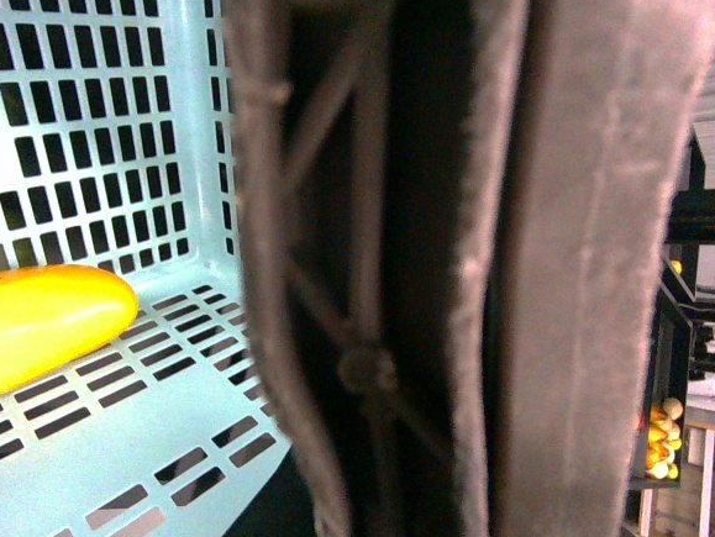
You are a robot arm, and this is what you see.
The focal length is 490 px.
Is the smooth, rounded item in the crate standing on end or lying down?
It is lying down on the bottom of the crate.

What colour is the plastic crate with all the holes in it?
Pale blue

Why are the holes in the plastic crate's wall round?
They aren't round; they're roughly rectangular.

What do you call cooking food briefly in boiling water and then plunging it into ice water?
Blanching

Between the spot at 108,259 and the spot at pixel 37,328, which is nearer the lens?
spot at pixel 37,328

